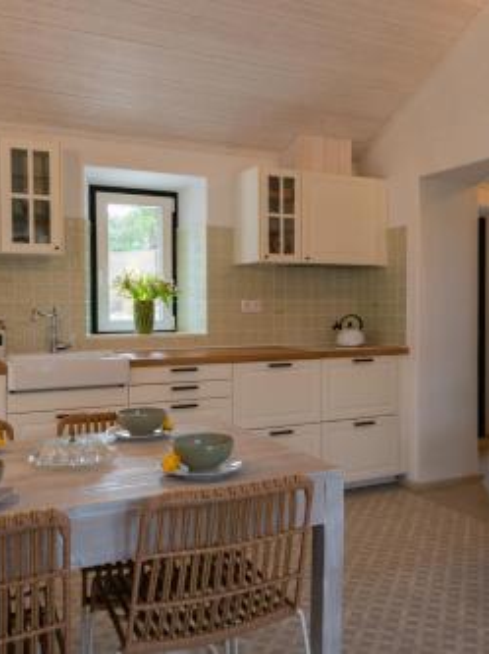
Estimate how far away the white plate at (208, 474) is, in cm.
162.2
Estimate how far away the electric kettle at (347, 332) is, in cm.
462.9
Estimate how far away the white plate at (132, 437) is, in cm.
208.6
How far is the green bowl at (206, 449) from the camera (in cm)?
162.6
